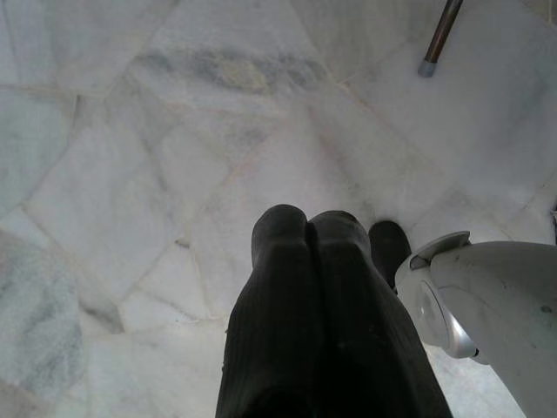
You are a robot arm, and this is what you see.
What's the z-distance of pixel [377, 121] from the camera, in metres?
0.628 metres
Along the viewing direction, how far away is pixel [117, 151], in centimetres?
71.5 centimetres
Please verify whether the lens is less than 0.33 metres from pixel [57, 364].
No
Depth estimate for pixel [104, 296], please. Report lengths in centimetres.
72.9 centimetres
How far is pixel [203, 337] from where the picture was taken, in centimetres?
69.3 centimetres
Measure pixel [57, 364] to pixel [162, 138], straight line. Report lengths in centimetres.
52.5 centimetres
